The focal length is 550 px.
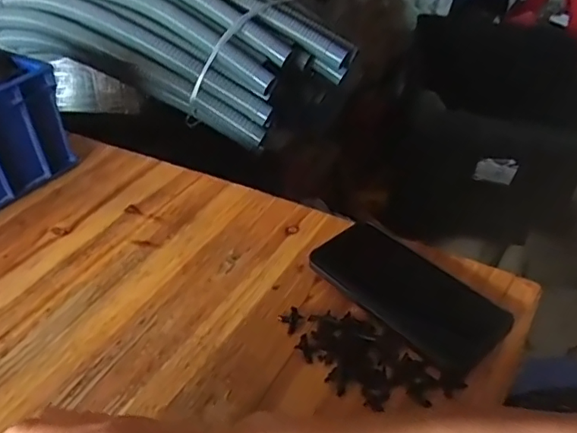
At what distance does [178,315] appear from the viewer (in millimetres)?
470

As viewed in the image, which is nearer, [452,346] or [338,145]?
[452,346]

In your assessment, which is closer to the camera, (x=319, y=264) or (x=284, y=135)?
(x=319, y=264)

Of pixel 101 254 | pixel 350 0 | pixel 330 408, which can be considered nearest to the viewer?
pixel 330 408

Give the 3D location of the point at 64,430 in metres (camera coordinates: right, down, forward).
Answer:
(-0.112, 0.107, 0.273)

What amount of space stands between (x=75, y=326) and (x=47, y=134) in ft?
0.857

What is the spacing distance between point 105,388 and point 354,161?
1073mm

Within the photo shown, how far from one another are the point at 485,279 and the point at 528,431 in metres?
0.183

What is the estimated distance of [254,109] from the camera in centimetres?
79.3

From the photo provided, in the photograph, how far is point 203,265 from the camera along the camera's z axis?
51.4cm

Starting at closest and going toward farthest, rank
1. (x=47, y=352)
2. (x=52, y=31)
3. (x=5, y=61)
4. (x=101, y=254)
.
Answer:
(x=47, y=352), (x=101, y=254), (x=5, y=61), (x=52, y=31)

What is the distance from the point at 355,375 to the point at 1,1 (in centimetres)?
84.0

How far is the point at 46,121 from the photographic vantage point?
0.616 m

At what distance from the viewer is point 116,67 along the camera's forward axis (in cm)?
82.8

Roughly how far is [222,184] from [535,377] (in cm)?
49.4

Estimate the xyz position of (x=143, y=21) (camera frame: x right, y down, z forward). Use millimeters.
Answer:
(-212, -284, 799)

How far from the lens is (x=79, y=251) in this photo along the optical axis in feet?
1.778

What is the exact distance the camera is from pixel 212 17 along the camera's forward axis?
2.646ft

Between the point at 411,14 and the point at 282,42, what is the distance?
89.6 centimetres

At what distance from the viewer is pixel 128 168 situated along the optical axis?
65.7cm

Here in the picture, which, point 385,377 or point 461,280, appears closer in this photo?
point 385,377

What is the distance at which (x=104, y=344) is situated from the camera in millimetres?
447

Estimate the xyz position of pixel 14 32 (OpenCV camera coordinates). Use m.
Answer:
(-0.443, -0.298, 0.885)
